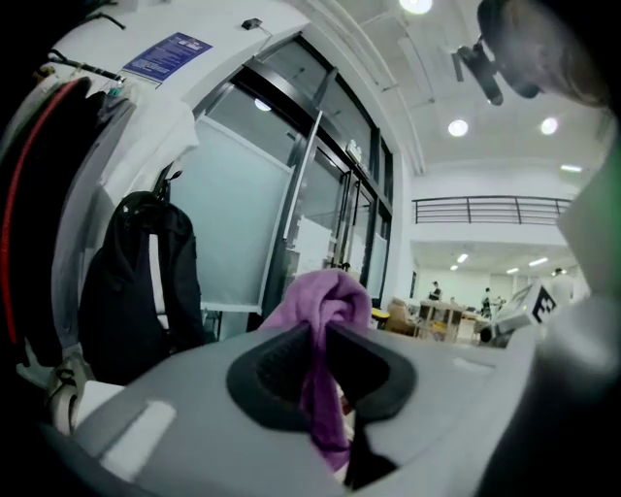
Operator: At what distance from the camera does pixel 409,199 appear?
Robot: About 11.9 ft.
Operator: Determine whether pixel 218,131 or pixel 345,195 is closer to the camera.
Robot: Pixel 218,131.
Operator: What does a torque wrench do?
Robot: It tightens a bolt or nut to a chosen torque.
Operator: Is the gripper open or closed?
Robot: Closed on a cloth
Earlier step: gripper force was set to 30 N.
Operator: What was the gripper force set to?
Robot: 30 N
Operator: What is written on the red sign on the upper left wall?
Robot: The sign on the upper left wall is blue, not red, and its writing is too small to read.
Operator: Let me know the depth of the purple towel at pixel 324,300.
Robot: About 0.4 ft.
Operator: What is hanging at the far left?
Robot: Clothes on a rack
